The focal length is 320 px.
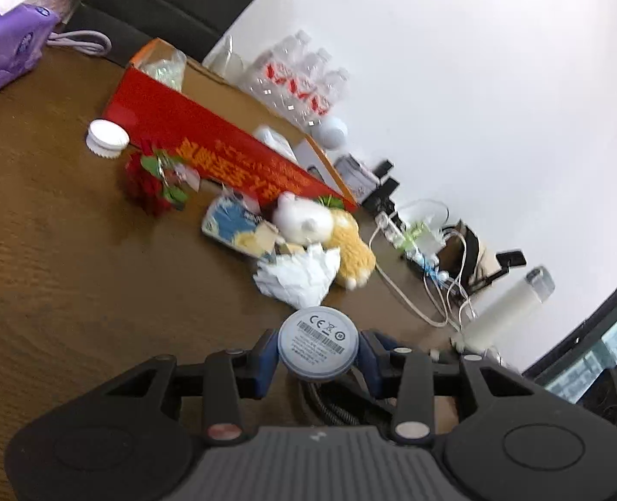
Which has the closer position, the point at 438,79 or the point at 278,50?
the point at 278,50

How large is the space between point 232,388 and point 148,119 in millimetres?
254

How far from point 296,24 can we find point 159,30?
282 millimetres

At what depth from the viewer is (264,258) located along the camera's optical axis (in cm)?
26.3

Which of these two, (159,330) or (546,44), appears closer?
(159,330)

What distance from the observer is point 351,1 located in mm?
516

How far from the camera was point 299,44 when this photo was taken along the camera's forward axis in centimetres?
53.7

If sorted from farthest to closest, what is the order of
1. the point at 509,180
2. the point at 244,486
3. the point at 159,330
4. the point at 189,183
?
1. the point at 509,180
2. the point at 189,183
3. the point at 159,330
4. the point at 244,486

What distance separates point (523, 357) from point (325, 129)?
1.528m

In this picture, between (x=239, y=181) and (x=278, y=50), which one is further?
(x=278, y=50)

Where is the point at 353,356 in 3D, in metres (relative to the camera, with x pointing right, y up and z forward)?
(0.017, -0.042, 0.122)

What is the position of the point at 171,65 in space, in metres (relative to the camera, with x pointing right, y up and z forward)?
(-0.182, 0.244, 0.346)

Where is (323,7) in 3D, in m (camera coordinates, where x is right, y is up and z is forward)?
(0.025, 0.491, 0.515)

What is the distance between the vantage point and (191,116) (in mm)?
258

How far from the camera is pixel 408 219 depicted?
104.4 cm

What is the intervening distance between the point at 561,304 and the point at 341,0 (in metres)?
1.551

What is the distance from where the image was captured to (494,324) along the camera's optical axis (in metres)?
0.501

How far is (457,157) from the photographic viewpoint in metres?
0.936

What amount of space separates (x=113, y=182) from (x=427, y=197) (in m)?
0.989

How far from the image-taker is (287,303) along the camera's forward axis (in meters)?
0.273

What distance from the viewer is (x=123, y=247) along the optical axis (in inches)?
7.25

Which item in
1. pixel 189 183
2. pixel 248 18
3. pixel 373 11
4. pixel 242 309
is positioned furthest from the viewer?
pixel 373 11

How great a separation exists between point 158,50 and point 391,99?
0.563 meters
